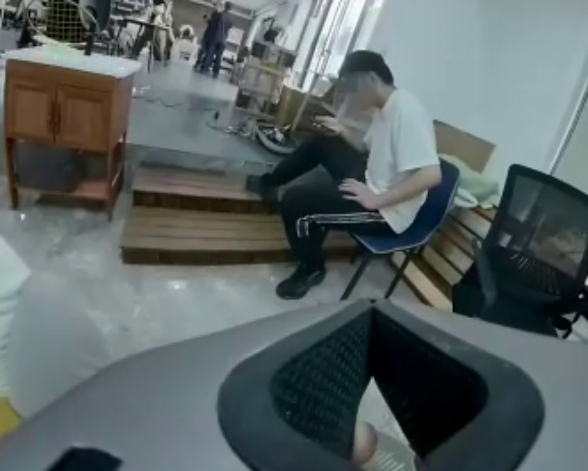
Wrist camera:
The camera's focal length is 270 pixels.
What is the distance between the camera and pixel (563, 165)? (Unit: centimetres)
Roughly 105.6 centimetres.

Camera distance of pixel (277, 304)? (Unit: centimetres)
Roughly 126.3 centimetres.

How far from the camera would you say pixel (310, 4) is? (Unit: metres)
Roughly 4.377 metres.

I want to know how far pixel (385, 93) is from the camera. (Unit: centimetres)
Roughly 97.2 centimetres.

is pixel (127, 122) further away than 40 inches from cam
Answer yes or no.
Yes.

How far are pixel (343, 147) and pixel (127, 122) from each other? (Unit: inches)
Roughly 47.9 inches.

